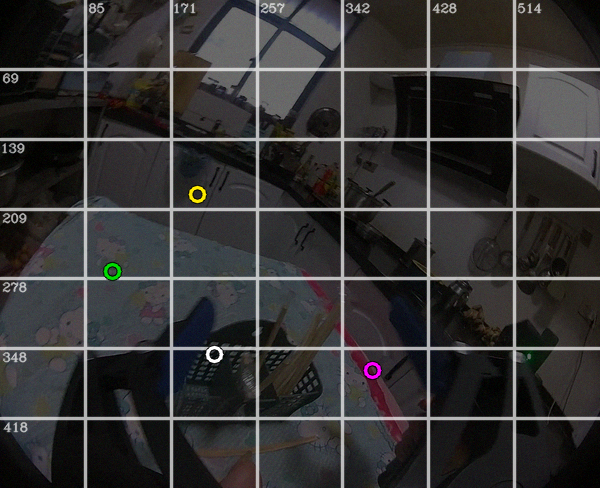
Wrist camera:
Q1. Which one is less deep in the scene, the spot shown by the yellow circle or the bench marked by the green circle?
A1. the bench marked by the green circle

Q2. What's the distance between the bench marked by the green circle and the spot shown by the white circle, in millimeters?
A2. 289 mm

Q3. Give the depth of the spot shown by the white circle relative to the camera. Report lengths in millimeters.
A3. 250 mm

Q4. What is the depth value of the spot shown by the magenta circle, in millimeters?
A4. 512 mm

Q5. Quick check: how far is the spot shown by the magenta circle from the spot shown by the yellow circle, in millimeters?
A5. 1249 mm

